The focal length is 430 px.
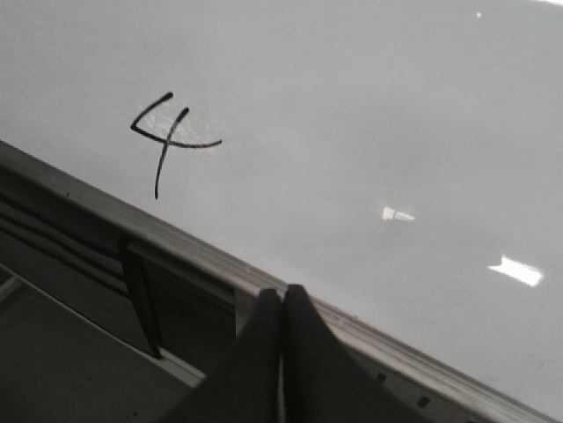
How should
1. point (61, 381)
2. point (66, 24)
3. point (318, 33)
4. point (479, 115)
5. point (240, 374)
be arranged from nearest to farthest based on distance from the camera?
1. point (240, 374)
2. point (479, 115)
3. point (318, 33)
4. point (66, 24)
5. point (61, 381)

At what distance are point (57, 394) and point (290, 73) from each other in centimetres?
109.3

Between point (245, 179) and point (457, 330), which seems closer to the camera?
point (457, 330)

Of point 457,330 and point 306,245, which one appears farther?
point 306,245

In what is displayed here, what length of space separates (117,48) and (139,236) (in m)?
0.150

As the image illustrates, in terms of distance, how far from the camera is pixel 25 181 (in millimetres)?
372

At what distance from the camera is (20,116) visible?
381 mm

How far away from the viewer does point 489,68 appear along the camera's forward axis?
246mm

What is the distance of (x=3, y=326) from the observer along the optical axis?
3.817ft

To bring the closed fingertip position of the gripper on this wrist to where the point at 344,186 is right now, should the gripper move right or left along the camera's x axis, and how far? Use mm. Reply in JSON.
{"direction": "right", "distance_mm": 38}

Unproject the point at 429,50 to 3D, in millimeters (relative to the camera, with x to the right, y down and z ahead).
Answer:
(86, -90, 257)

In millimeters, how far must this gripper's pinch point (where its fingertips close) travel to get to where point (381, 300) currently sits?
173

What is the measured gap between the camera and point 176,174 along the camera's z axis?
12.84 inches

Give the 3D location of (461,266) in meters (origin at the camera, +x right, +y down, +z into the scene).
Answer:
(0.105, 0.038, 0.258)

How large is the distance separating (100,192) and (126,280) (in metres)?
0.197

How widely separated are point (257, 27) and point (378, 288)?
0.632 feet

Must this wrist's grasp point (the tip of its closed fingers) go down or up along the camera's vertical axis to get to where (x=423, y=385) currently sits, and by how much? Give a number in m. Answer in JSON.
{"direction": "down", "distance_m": 0.079}

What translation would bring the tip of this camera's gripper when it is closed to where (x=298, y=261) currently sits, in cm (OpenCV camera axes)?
(0.9, 0.8, 17.7)

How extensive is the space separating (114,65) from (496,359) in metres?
0.340

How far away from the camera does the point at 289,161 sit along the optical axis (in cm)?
29.3

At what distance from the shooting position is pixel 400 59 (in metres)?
0.263

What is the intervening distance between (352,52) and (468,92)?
0.074 m

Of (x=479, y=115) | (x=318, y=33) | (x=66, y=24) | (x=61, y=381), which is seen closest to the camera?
(x=479, y=115)

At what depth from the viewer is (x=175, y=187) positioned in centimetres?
32.7

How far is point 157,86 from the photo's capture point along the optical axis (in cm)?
33.0

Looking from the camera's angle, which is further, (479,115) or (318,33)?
(318,33)

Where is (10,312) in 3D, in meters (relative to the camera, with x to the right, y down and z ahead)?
(-0.752, 0.301, 1.192)
